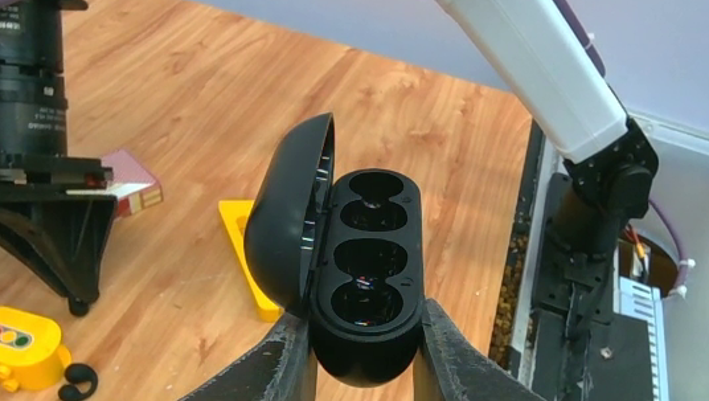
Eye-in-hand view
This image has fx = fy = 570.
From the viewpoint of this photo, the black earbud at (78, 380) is 37.8 cm away.
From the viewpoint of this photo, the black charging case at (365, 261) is 13.2 cm away.
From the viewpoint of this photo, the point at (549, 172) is 64.4 cm away.
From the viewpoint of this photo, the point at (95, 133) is 58.8 cm away.
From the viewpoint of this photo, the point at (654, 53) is 71.9 cm away.
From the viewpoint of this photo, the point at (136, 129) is 60.0 cm away.
